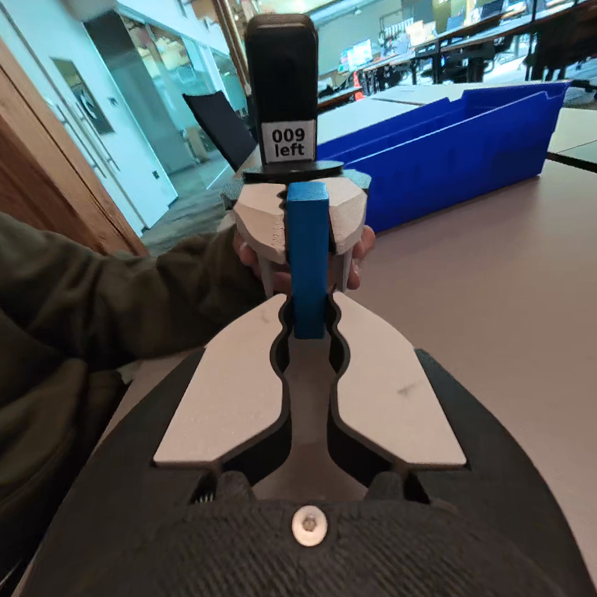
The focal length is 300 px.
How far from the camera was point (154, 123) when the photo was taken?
4975 mm

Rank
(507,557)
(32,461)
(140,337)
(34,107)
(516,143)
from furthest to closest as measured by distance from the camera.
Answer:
(34,107), (516,143), (140,337), (32,461), (507,557)

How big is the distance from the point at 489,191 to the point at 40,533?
1.965ft

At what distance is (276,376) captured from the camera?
0.083 m

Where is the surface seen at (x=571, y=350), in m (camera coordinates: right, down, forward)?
(0.185, 0.036, 0.195)

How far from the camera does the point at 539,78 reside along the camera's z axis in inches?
103.27

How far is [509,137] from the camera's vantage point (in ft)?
1.225

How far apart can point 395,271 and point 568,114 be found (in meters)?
0.569

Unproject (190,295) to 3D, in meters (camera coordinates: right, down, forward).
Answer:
(-0.117, -0.001, 0.335)

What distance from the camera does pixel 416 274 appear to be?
0.322 m

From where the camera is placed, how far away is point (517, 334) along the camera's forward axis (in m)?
0.219

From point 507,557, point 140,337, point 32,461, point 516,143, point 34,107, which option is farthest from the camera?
point 34,107

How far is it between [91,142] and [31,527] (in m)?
4.640

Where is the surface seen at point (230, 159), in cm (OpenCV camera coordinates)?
(-25.8, -53.3, 121.8)

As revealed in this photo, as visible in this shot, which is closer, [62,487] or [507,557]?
[507,557]

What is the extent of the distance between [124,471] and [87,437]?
0.292 metres

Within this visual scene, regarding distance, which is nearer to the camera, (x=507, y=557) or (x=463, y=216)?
(x=507, y=557)

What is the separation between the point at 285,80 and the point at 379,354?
0.197m

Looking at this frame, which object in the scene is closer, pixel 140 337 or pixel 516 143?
pixel 140 337

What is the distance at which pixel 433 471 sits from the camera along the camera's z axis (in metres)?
0.059

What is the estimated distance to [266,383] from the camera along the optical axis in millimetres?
81

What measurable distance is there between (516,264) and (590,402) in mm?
155

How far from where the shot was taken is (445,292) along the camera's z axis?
0.283 metres
